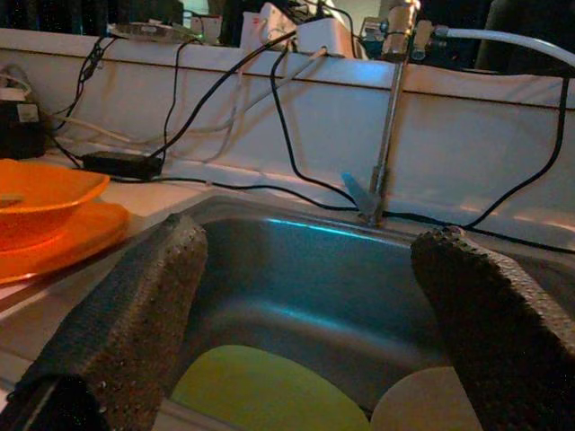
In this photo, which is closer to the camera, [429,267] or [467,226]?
[429,267]

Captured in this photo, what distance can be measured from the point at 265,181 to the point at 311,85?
0.180 meters

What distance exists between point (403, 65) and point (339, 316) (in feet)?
1.208

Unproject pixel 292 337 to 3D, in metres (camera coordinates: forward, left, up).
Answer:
(0.535, -0.007, -0.191)

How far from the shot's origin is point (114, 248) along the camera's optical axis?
1.288 ft

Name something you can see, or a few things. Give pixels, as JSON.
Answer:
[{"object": "pale plate", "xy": [422, 405]}]

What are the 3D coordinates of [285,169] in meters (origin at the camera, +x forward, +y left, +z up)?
(0.620, 0.004, 0.071)

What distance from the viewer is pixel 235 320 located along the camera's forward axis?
55.1cm

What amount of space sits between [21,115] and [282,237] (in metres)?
0.560

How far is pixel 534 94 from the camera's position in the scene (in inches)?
18.26

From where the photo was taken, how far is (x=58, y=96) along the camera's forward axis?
28.24 inches

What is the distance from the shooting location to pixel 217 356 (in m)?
0.465

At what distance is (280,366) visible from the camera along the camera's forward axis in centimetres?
47.2

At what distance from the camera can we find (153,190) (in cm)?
59.9

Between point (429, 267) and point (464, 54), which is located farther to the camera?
point (464, 54)

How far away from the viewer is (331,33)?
0.503 meters

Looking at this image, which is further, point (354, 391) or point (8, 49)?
point (8, 49)

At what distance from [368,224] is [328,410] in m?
0.258
